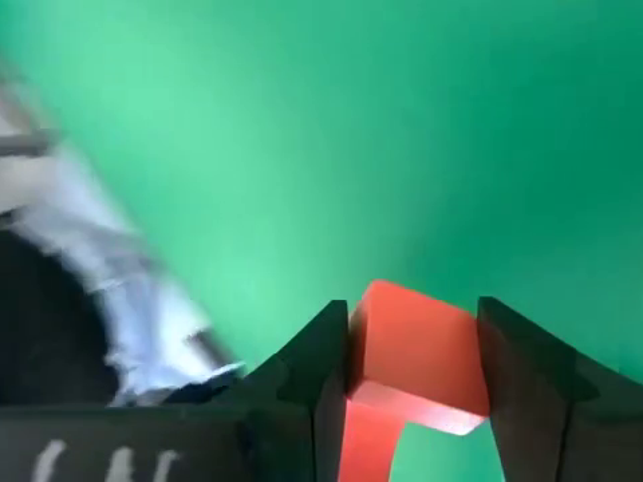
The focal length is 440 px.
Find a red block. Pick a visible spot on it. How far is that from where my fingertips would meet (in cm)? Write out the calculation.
Where the fingertips would meet: pixel (405, 318), depth: about 10.9 cm
Red block: pixel (417, 374), depth: about 9.1 cm
Ahead = object depth - fingertip depth = 9.1 - 10.9 = -1.8 cm
Right of the fingertips: about 0.1 cm
Down from the fingertips: about 0.9 cm
Straight-line distance = sqrt(ahead^2 + right^2 + down^2) = sqrt((-1.8)^2 + 0.1^2 + 0.9^2) = 2.0 cm
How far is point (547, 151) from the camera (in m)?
0.115
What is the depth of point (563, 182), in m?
0.116
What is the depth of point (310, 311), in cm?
19.0
